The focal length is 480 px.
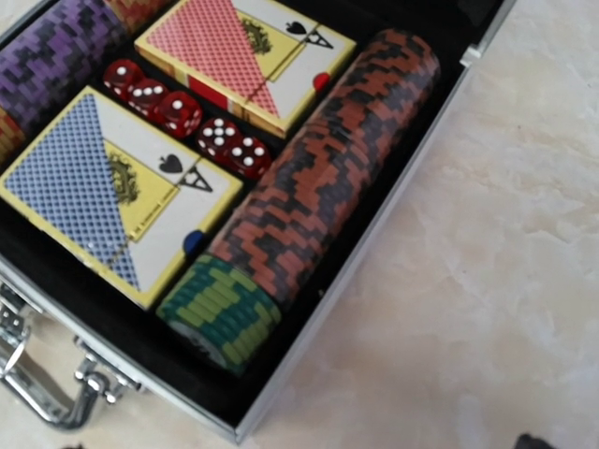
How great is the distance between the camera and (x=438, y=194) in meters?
0.233

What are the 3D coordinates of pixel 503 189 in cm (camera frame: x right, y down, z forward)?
(10.9, -1.8, 23.8)

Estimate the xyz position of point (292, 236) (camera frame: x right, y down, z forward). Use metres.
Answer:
(-0.001, 0.004, 0.171)

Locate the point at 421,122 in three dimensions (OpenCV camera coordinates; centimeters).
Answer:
(5.7, -4.6, 20.9)

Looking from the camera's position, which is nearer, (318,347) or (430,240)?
(318,347)

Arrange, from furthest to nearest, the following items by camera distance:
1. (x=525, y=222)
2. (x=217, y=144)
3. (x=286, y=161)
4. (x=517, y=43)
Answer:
(x=517, y=43) → (x=525, y=222) → (x=217, y=144) → (x=286, y=161)

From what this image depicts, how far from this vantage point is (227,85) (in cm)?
21.4

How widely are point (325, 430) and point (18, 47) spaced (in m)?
0.216

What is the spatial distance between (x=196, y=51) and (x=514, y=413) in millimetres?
225

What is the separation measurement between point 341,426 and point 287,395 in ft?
0.085

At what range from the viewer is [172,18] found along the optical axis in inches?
8.93

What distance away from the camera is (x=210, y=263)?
0.547 feet

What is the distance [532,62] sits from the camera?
274 millimetres

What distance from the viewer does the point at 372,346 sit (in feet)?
0.665

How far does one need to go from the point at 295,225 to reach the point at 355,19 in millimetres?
119

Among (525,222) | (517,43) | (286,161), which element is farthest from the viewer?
(517,43)

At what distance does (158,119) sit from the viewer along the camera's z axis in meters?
0.216

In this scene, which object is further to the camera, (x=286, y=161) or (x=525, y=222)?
(x=525, y=222)

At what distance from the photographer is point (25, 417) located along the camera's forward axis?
0.177m

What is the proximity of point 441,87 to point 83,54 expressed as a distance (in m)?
0.169

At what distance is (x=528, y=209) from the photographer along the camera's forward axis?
9.25 inches

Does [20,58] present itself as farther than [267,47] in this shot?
No

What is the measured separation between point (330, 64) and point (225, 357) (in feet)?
0.473
